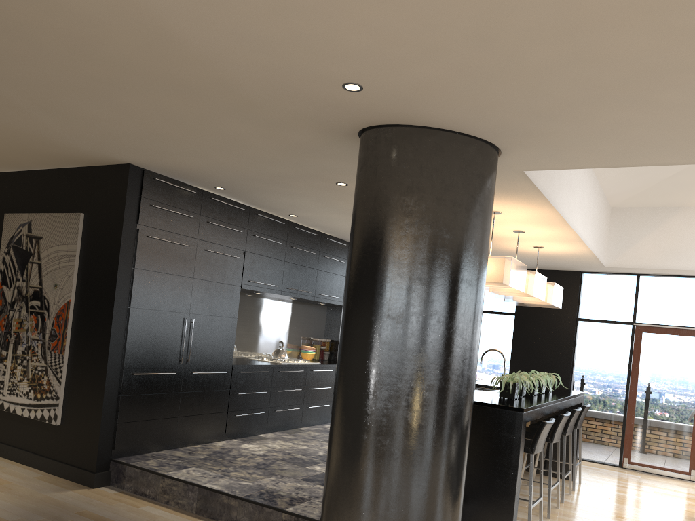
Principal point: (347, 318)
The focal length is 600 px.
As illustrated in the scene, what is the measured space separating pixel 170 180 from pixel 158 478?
260 centimetres

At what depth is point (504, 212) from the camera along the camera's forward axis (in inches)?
214

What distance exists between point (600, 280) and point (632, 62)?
6806 mm

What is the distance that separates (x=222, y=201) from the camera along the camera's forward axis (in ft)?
19.6

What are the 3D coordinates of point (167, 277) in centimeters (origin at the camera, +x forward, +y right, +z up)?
(547, -164, 37)

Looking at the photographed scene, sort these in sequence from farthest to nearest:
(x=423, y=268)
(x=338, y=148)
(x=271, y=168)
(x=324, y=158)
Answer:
(x=271, y=168), (x=324, y=158), (x=338, y=148), (x=423, y=268)

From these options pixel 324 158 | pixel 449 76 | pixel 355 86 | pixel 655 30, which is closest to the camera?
pixel 655 30

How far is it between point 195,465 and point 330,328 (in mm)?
4242

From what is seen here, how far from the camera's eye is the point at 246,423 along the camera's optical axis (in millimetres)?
6625

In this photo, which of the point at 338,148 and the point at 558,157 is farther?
the point at 338,148

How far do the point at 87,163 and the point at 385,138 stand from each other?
3076mm

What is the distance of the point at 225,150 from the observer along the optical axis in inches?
171

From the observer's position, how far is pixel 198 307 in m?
5.84

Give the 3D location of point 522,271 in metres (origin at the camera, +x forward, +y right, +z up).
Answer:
(5.43, 1.59, 0.43)

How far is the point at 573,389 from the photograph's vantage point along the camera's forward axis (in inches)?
347

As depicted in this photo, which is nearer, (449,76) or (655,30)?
(655,30)

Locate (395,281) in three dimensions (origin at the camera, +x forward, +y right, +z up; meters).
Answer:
(3.41, 0.27, 0.21)

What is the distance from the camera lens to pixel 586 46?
234 centimetres

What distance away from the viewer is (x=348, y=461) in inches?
135

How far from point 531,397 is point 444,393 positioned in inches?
99.8

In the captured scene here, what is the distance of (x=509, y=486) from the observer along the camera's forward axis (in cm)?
464

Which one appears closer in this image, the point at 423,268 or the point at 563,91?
the point at 563,91

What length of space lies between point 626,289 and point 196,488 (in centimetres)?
670
